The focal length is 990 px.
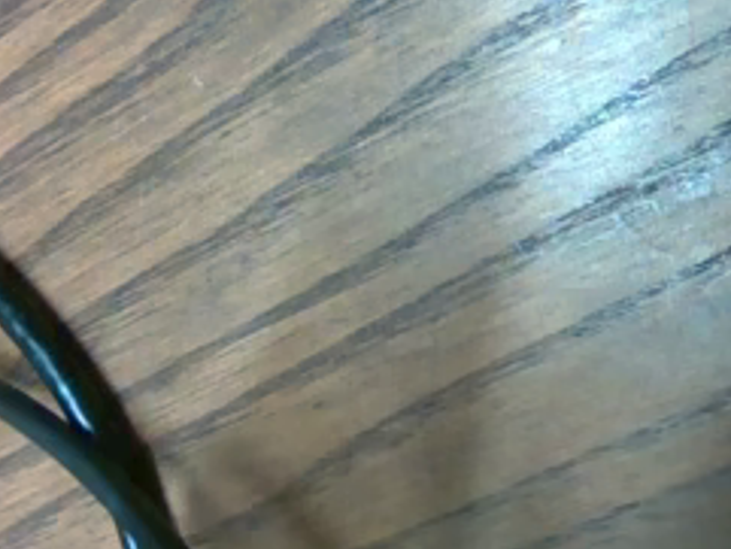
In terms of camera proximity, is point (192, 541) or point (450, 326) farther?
point (192, 541)

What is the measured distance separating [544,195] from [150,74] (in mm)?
48

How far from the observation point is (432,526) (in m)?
0.11

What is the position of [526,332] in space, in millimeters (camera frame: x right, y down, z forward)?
(17, 6, 104)

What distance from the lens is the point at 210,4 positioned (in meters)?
0.11

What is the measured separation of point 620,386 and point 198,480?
0.06 meters

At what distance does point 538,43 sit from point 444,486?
0.164 feet

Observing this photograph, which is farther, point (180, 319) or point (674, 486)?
point (180, 319)

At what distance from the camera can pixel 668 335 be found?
0.319ft

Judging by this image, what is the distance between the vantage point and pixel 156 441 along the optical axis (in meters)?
0.13

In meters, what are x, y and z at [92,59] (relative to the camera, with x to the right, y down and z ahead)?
(-0.031, -0.025, 0.122)

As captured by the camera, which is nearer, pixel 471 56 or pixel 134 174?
pixel 471 56

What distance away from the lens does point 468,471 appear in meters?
0.11

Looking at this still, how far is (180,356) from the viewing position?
0.407 ft

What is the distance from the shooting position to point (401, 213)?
108mm

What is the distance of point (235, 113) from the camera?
0.12 metres

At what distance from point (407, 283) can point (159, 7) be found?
42mm

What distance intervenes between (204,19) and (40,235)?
3.6 cm

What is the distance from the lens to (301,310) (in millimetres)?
115

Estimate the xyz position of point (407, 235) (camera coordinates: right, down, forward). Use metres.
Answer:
(0.005, -0.004, 0.108)
